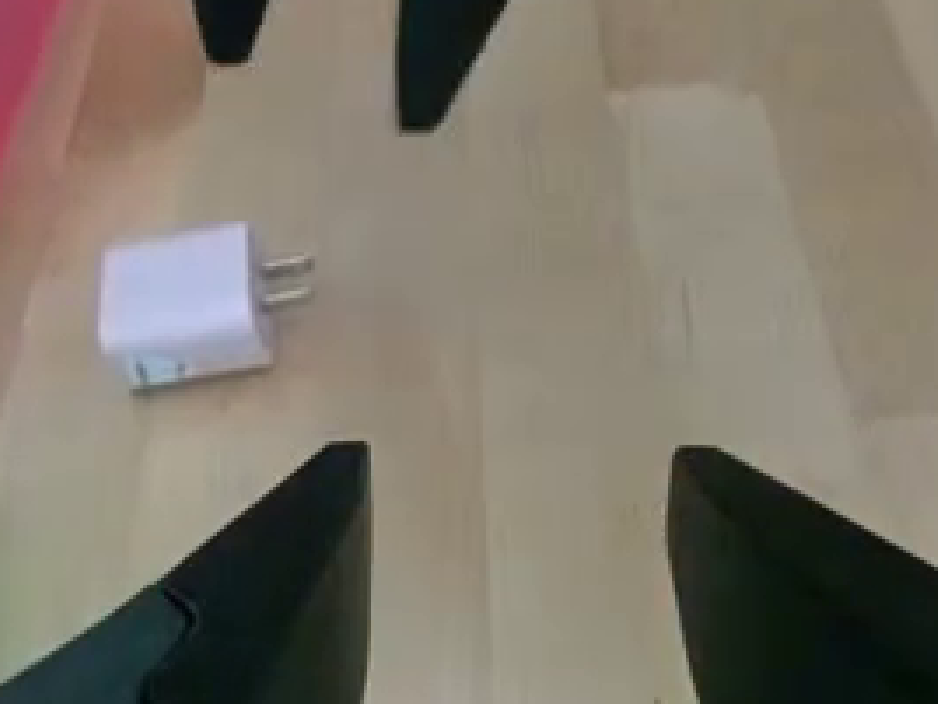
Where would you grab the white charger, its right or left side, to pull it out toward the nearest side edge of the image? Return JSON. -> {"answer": "left"}
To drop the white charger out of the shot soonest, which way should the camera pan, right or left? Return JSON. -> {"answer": "right"}
